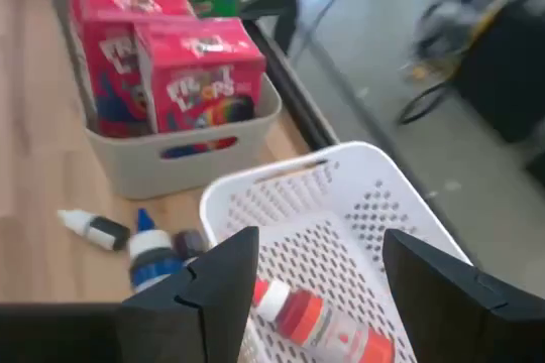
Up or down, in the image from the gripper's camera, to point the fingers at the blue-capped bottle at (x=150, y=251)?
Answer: down
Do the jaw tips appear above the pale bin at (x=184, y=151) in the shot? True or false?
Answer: false
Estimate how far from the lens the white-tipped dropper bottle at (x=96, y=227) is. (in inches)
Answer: 9.0 inches
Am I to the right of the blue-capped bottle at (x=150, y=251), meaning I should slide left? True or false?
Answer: true
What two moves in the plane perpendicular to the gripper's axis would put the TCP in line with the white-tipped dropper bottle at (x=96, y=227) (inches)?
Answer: left by 6.0 inches; down by 2.1 inches
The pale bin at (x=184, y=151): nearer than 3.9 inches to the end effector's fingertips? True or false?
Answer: false
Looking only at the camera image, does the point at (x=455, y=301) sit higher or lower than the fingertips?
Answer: lower
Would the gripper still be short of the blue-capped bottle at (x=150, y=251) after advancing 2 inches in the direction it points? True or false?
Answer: true
